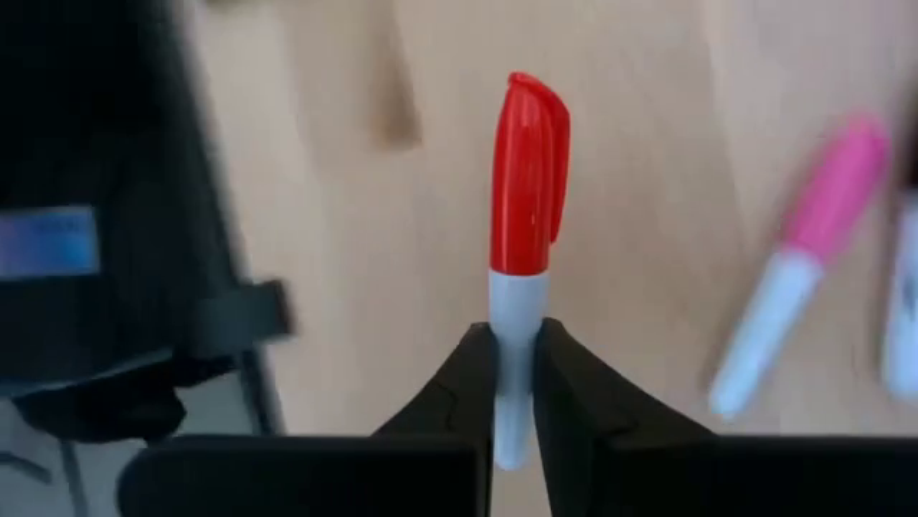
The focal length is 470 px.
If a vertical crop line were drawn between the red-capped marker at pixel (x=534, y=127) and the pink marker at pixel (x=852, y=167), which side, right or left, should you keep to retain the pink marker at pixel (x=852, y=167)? Right
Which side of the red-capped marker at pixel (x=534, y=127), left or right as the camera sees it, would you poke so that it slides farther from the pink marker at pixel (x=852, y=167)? Right
